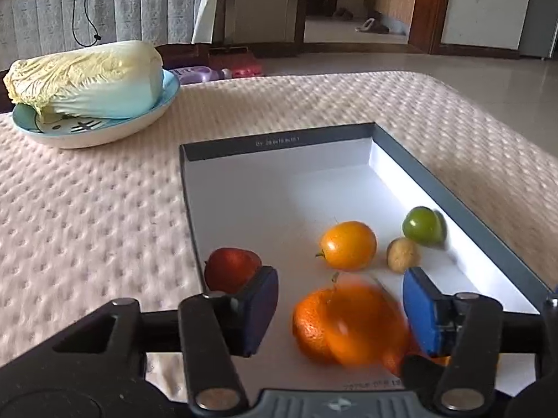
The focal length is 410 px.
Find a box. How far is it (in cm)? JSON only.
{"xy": [266, 196], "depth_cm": 31.9}
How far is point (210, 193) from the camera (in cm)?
31.0
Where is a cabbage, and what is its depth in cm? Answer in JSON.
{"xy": [113, 78], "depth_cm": 36.2}
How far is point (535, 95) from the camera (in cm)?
232.6
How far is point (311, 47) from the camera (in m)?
2.38
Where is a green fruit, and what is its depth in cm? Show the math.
Location: (423, 225)
Edges: (404, 219), (446, 233)
Span in pixels = √((446 − 404)² + (233 − 219)²) = 44 px
True span ≈ 3.1 cm
Distance from the camera = focal length × true span ÷ span in pixels = 410 × 3.1 ÷ 44 = 28.9 cm
